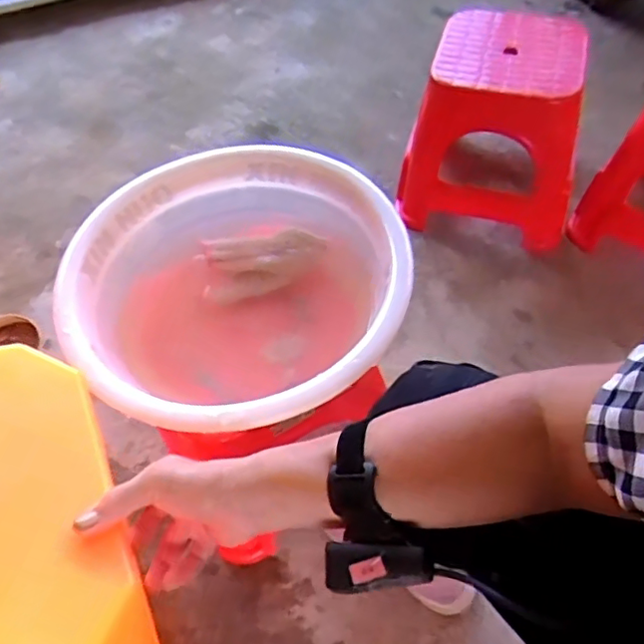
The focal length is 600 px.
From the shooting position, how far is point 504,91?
3.511 feet

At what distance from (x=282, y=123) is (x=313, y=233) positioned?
822mm

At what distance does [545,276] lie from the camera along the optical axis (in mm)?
1199

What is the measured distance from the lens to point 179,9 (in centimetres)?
172.5

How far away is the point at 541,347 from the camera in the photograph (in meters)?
1.13

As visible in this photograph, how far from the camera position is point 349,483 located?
414 millimetres

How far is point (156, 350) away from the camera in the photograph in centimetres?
71.7

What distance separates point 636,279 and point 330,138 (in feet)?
2.48

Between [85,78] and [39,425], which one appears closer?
[39,425]

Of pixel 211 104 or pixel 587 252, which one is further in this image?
pixel 211 104

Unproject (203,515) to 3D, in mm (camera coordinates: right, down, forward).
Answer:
(-88, 144, 448)

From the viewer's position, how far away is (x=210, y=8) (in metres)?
1.78

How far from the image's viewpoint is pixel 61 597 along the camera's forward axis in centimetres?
41.2

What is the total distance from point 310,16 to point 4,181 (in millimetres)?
979

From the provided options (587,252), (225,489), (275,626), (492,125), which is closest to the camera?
(225,489)

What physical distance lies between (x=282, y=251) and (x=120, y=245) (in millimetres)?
202

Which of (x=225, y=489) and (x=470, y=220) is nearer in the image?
(x=225, y=489)

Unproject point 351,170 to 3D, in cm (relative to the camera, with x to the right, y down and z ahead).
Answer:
(3.7, -18.8, 74.8)

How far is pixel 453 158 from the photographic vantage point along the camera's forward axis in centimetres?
136.1

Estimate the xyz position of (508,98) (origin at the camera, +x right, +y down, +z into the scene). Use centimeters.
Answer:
(33.0, -39.6, 106.5)

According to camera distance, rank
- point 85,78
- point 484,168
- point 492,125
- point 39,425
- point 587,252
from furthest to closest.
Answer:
point 85,78, point 484,168, point 587,252, point 492,125, point 39,425

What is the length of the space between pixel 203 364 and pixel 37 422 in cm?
25.7

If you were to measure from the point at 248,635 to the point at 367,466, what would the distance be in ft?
1.86
